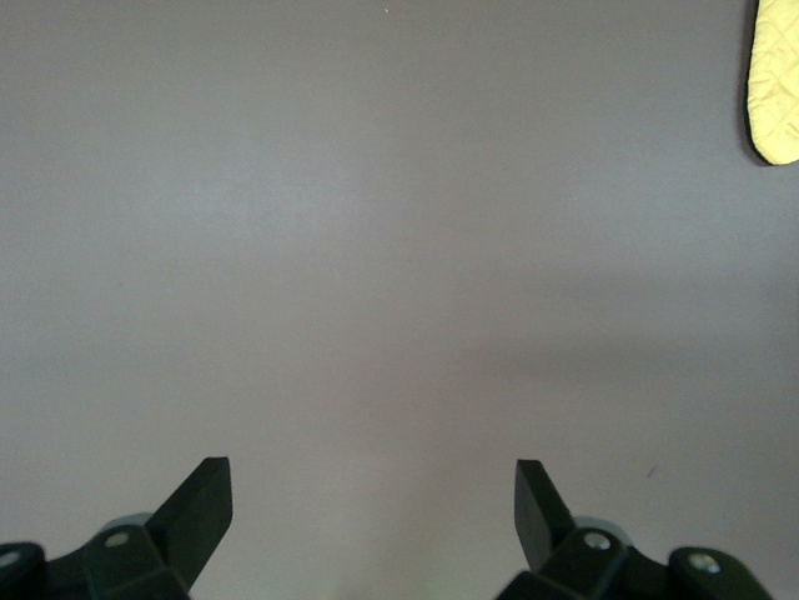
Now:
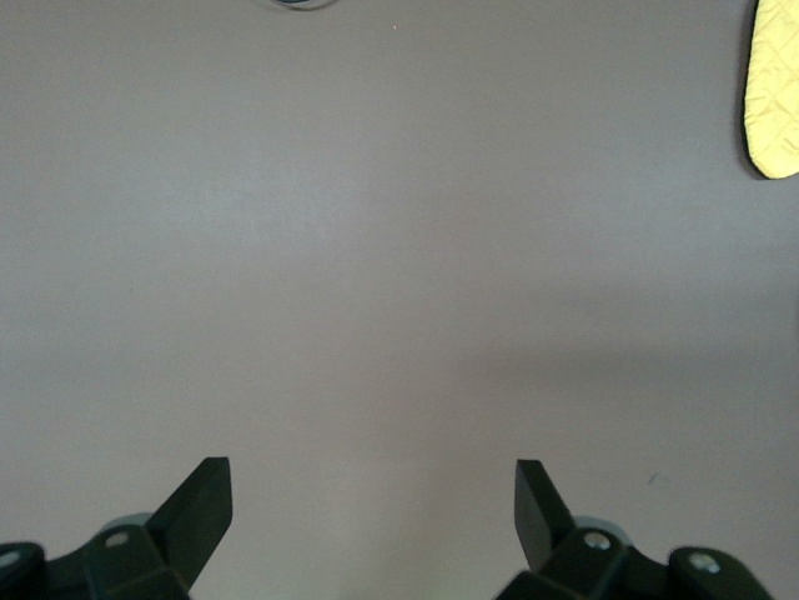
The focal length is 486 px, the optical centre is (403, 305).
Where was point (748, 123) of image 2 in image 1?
[751, 107]
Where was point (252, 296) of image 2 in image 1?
[243, 290]
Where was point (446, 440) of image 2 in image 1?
[442, 434]
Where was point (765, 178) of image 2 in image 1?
[768, 164]
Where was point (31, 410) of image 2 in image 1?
[21, 407]
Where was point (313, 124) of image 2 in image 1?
[304, 112]
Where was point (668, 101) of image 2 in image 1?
[669, 86]
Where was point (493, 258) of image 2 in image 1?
[489, 248]
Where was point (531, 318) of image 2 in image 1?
[528, 309]
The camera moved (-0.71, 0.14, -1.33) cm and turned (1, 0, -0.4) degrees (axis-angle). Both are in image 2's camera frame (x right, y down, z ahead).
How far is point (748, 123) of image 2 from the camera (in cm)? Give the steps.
In image 1: (751, 107)
Lens distortion: small
Corrected for the turn = (751, 107) rotated by (-1, 0, 0.4) degrees = (750, 119)
Parallax in y = 119 − 123 = -4 px, too small to triangulate
Estimated depth ≈ 58.2 cm
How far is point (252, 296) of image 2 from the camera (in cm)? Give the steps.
In image 1: (243, 290)
Lens distortion: small
Corrected for the turn = (243, 290) rotated by (-1, 0, 0.4) degrees = (243, 297)
Parallax in x = 243 − 252 = -9 px, too small to triangulate
Estimated depth ≈ 64.5 cm
